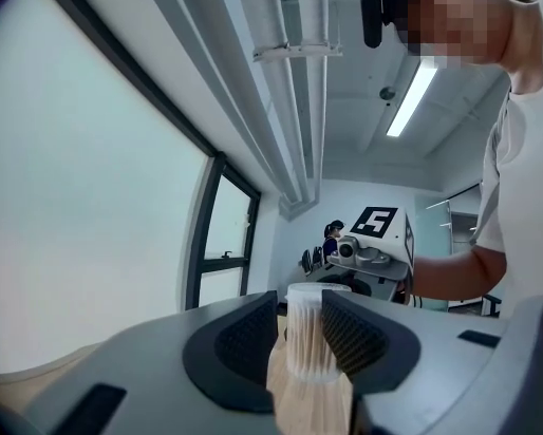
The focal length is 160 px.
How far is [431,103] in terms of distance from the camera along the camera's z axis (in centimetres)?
137.5

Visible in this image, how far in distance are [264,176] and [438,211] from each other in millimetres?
3453

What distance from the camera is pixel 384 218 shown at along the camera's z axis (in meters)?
0.17

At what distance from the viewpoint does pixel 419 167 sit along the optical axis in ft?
8.04

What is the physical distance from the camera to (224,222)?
154.9cm

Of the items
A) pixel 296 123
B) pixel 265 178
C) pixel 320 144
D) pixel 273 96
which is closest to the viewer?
pixel 273 96

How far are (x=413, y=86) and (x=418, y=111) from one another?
47.42 inches

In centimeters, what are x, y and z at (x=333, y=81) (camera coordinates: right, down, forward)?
(78.1, -190.6, 169.0)

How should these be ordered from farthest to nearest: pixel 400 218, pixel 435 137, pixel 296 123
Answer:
1. pixel 435 137
2. pixel 296 123
3. pixel 400 218

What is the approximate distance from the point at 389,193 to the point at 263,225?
2497mm

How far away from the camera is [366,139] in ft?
8.29

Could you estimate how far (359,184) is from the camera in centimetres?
278.6

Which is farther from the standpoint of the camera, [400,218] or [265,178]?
[265,178]

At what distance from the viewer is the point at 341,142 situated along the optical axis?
2887 mm

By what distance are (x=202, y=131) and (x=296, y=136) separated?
71.4 cm

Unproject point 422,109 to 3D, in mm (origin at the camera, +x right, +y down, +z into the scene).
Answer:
(2346, -1791, 1551)

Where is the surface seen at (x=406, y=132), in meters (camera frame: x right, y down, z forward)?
(2.506, -1.659, 2.147)

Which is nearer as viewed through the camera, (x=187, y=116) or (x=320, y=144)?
(x=187, y=116)

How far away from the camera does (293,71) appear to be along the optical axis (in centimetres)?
156.7

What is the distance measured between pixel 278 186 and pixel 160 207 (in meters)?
1.34

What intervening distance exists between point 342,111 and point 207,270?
2.89 m

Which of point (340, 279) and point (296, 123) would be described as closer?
point (340, 279)

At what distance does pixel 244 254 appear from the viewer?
1963mm
